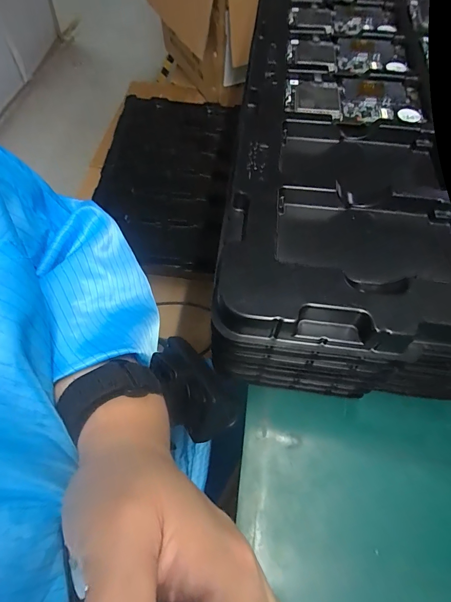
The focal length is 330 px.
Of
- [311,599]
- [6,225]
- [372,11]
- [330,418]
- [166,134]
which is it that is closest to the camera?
[6,225]

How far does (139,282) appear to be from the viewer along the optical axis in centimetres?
25.4

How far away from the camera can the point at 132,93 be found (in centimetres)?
91.8

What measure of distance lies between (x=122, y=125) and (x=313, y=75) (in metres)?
0.68

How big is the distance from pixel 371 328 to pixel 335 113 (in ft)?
0.70

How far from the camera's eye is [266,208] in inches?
9.23

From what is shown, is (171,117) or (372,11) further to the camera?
(171,117)

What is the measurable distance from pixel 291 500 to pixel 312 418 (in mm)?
61

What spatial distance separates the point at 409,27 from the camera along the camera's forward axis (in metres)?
0.37

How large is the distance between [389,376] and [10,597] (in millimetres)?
228

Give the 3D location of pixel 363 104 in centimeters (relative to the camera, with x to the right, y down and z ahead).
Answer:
(12.9, -18.3, 31.1)

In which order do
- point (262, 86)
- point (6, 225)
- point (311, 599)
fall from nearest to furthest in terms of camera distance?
point (6, 225) → point (311, 599) → point (262, 86)

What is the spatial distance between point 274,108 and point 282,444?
0.28 m

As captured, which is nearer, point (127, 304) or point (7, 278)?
point (7, 278)

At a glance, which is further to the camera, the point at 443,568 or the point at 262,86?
the point at 262,86

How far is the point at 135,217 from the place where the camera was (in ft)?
2.31

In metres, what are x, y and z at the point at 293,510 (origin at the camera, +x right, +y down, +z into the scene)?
(0.048, 0.148, 0.235)

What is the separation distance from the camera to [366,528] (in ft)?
0.76

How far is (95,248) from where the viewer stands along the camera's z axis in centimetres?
23.0

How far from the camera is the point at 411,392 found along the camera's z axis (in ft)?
0.86

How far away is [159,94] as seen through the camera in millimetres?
924

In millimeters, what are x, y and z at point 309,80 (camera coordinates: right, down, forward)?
(84, -220, 332)

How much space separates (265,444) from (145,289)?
14.9 centimetres
